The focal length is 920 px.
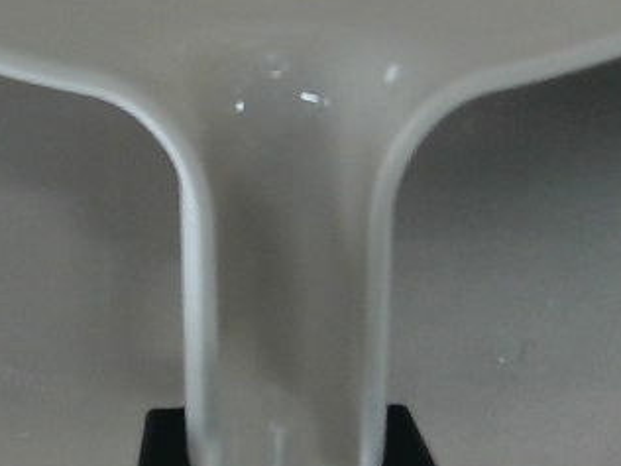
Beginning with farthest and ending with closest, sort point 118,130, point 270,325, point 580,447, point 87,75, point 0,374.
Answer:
1. point 580,447
2. point 0,374
3. point 118,130
4. point 270,325
5. point 87,75

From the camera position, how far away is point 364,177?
0.504ft

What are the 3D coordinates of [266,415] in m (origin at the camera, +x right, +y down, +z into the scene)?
(-0.008, 0.032, 0.163)

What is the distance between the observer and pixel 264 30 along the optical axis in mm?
160

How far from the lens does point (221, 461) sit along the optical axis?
0.145 metres

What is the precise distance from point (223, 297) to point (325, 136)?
3.2 cm

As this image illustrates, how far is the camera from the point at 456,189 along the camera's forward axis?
0.212 m

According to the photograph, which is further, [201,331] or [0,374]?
[0,374]

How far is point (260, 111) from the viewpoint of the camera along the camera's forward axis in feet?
0.513

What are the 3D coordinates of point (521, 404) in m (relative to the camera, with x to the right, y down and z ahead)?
(0.053, 0.044, 0.241)

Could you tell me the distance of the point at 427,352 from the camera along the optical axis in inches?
9.10

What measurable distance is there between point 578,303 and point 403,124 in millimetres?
105

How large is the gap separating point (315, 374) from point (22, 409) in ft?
0.322

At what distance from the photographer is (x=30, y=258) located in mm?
207

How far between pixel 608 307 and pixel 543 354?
19 millimetres

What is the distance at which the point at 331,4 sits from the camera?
0.167m

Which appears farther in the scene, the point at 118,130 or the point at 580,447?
the point at 580,447

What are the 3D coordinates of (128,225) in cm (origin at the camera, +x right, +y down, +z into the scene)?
(-4.1, -0.2, 20.6)

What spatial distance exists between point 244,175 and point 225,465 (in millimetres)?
49

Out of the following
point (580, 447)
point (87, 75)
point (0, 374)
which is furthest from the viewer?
point (580, 447)

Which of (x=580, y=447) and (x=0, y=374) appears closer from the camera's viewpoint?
(x=0, y=374)

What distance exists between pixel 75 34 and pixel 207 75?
0.075 feet

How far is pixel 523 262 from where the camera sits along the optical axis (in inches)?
8.75
